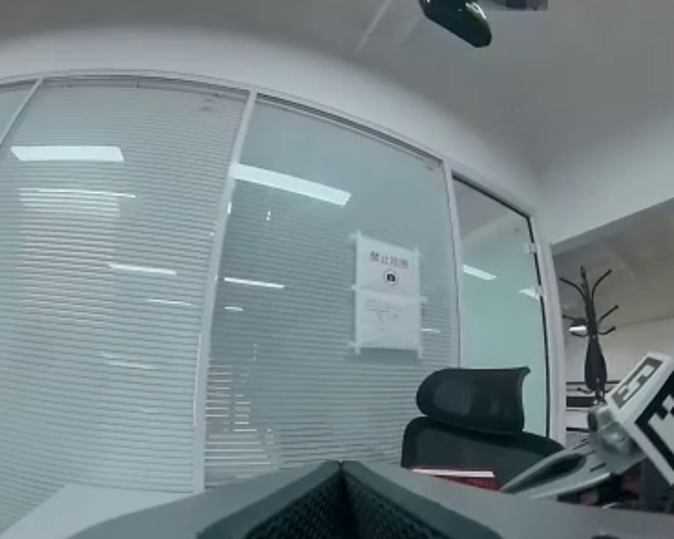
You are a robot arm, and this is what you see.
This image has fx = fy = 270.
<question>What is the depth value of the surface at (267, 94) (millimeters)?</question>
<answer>1219 mm.</answer>
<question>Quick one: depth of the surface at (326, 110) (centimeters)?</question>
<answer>130 cm.</answer>
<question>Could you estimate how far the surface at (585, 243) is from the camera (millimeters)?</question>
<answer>1656 mm.</answer>
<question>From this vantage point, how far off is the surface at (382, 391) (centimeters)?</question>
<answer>97 cm.</answer>
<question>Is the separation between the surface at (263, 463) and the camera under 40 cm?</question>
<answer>Nope.</answer>
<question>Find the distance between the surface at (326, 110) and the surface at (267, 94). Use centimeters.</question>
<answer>28 cm.</answer>
